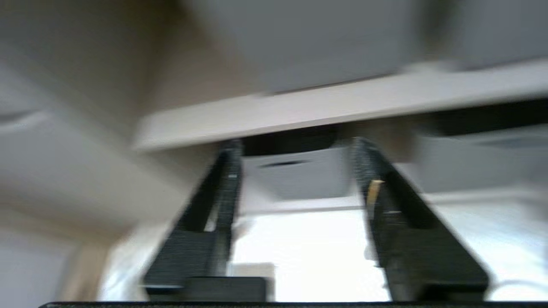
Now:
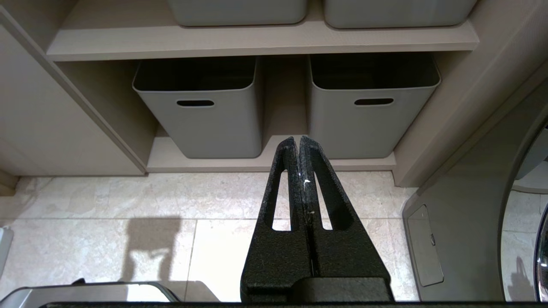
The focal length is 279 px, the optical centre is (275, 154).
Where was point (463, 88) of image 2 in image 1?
out of view
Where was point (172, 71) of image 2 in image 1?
hidden
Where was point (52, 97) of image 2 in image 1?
[143, 181]
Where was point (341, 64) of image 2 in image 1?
hidden
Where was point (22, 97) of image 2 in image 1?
[120, 184]
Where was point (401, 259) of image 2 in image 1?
out of view
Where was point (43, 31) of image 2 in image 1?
[128, 128]
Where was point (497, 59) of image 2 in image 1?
out of view
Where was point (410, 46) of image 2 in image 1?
out of view
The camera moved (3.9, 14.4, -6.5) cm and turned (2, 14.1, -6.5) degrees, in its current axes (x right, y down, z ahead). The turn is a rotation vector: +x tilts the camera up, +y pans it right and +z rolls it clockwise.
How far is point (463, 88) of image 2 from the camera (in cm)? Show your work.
In image 1: out of view, so can't triangulate
Estimated depth ≈ 47.6 cm
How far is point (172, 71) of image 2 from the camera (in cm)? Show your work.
In image 1: hidden, so can't triangulate
Estimated depth ≈ 72.4 cm
